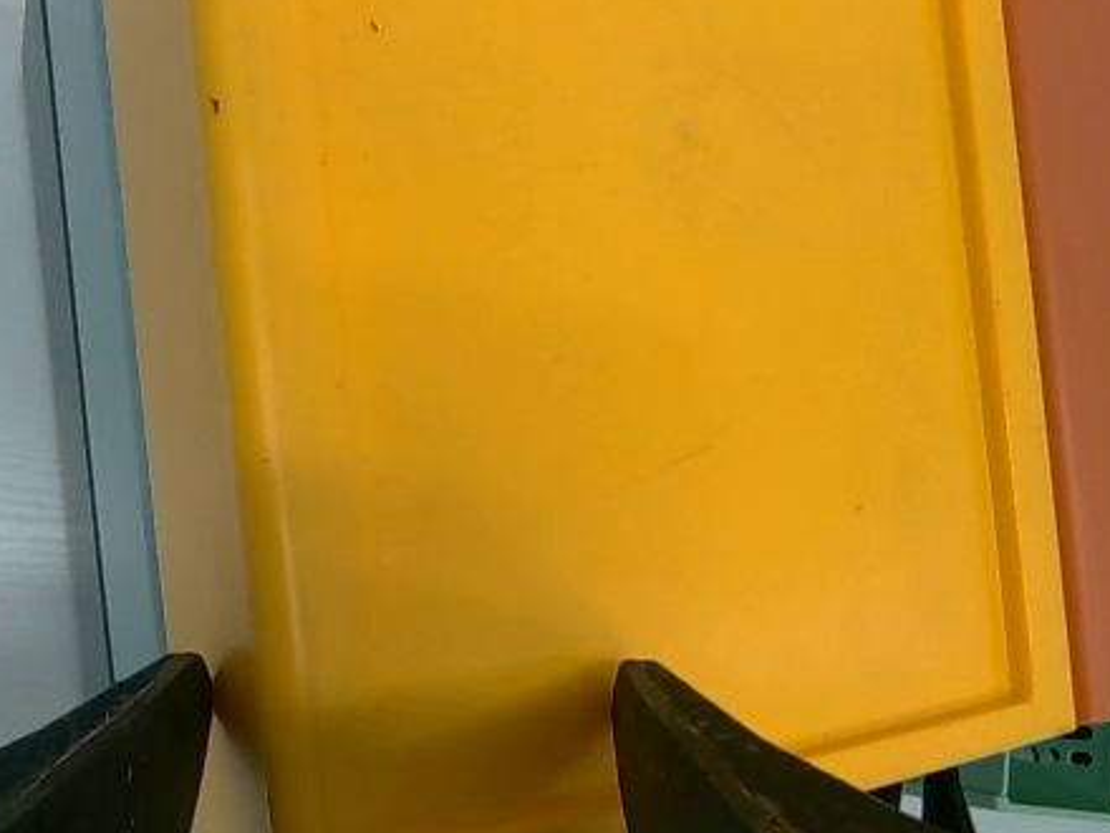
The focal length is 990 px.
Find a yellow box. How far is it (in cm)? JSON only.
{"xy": [584, 278], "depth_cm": 14.7}
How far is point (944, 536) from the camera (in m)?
0.176
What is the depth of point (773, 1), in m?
0.161
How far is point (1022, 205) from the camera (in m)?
0.184
